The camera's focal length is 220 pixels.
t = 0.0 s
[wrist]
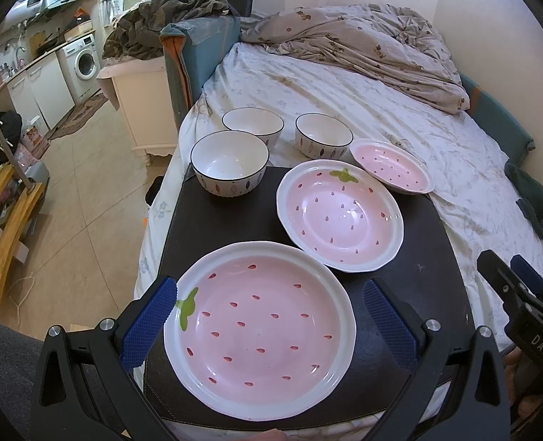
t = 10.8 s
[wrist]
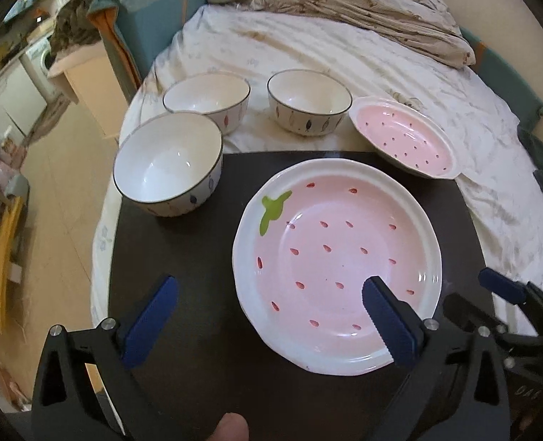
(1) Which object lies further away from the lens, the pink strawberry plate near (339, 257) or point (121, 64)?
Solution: point (121, 64)
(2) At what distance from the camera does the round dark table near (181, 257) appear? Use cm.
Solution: 20.1
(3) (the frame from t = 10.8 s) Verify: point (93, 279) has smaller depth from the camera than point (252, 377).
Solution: no
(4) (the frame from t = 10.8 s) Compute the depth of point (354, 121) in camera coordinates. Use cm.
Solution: 26.4
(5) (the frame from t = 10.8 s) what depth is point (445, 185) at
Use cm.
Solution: 25.8
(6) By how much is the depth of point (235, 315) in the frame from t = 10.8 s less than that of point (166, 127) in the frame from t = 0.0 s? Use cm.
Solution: 60.5
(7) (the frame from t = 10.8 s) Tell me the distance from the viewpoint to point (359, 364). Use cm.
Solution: 12.8
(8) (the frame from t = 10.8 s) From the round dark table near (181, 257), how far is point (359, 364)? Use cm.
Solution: 18.4
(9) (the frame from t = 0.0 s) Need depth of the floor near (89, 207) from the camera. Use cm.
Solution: 82.8
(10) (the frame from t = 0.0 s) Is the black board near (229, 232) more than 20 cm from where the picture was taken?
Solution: yes
